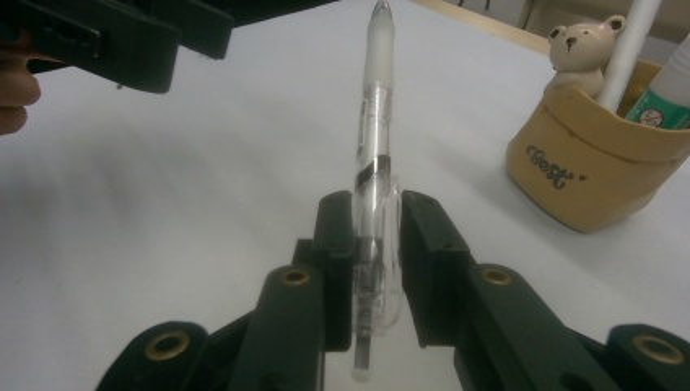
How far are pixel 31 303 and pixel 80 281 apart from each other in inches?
0.88

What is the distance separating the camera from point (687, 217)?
22.4 centimetres

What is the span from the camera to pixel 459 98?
1.049ft

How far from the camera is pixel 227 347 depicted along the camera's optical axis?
0.06 meters

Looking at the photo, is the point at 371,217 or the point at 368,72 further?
the point at 368,72

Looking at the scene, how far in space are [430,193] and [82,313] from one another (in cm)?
20.8

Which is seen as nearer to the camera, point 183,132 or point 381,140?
point 381,140

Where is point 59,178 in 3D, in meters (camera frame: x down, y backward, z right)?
(-0.012, -0.242, -0.197)

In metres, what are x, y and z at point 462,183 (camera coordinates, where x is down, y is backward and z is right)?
(-0.008, -0.244, 0.082)

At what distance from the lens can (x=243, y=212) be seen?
22.4 centimetres

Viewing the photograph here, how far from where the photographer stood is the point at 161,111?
11.79 inches

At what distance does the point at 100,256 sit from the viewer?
7.88 inches

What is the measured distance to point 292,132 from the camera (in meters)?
0.28

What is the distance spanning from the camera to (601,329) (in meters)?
0.17

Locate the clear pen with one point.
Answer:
[373,163]

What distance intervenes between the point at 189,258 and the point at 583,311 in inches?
8.36

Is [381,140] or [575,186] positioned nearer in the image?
[381,140]

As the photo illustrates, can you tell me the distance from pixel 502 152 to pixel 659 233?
0.348 ft
